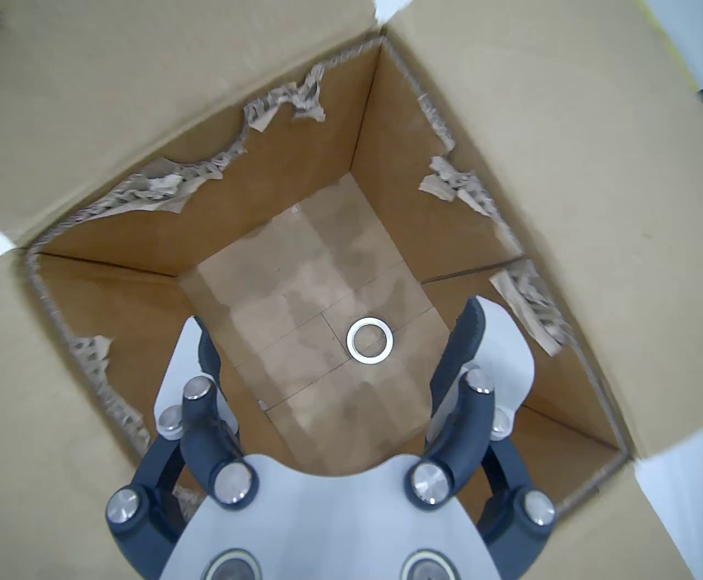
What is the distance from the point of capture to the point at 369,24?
13.4cm

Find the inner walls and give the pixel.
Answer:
[306, 181]

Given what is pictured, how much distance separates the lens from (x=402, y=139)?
171 mm

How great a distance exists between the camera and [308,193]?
0.914ft

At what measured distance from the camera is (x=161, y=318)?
21.9 centimetres

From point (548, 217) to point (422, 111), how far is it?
8.7 centimetres

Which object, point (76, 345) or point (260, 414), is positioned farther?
point (260, 414)

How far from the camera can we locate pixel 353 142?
224 mm

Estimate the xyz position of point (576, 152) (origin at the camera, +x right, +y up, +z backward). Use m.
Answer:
(0.117, 0.072, -0.128)

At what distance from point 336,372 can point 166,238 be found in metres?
0.201

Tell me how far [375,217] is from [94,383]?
261 mm

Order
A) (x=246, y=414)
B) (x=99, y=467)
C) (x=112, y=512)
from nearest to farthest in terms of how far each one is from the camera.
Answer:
(x=112, y=512), (x=99, y=467), (x=246, y=414)

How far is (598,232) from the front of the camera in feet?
0.428

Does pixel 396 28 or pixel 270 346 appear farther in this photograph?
pixel 270 346

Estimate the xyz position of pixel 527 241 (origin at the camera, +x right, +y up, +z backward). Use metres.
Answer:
(0.093, 0.026, -0.136)

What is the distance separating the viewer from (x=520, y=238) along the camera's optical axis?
0.138 m

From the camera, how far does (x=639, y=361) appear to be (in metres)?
0.134

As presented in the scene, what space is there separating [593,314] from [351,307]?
0.202m
